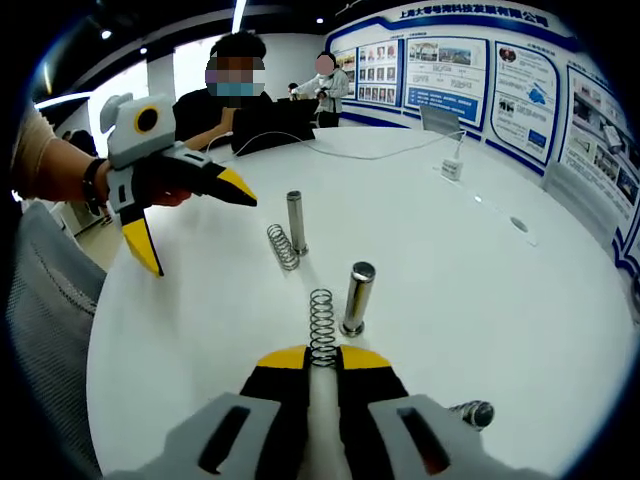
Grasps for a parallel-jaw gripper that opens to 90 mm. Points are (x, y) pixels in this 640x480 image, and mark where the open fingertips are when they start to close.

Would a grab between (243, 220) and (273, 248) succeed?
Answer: No

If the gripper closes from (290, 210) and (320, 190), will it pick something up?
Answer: No

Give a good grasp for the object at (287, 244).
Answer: [[264, 229], [327, 219]]

